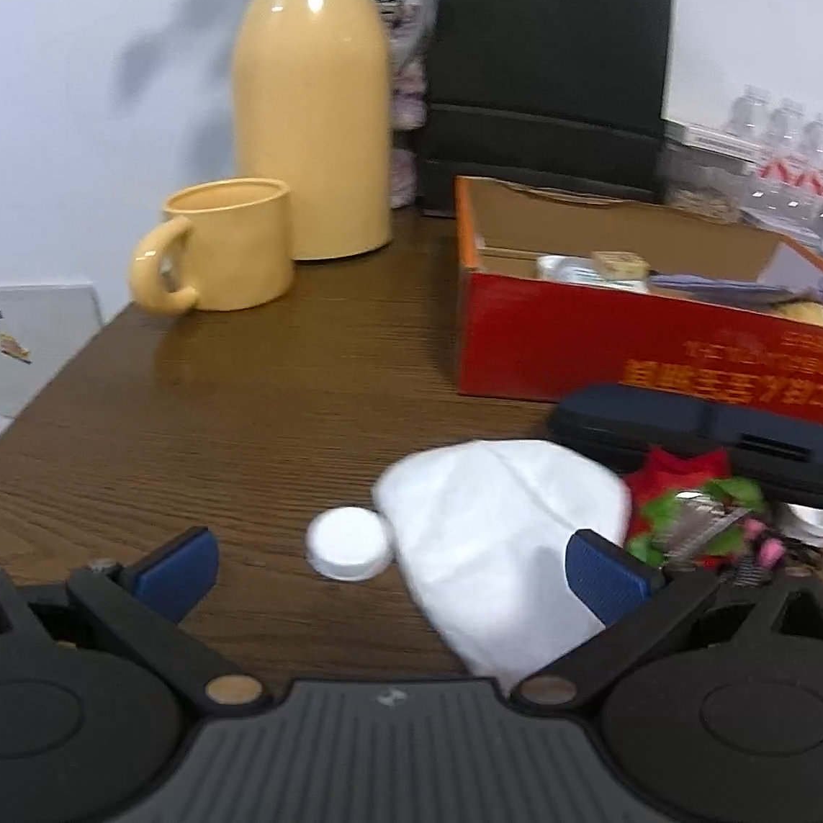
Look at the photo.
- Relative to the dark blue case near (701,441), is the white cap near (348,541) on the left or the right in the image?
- Left.
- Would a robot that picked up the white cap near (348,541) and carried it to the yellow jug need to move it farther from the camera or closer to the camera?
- Farther.
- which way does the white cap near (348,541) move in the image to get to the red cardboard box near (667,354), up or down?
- Up.
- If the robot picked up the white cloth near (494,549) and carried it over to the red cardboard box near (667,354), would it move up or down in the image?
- Up.
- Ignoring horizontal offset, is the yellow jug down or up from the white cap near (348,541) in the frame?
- Up.
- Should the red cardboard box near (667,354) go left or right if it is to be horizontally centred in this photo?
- Left.
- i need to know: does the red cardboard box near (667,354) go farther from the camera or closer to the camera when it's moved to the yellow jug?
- Farther.
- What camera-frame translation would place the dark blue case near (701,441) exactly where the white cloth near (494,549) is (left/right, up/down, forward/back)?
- 84 mm left, then 37 mm down, then 1 mm back.
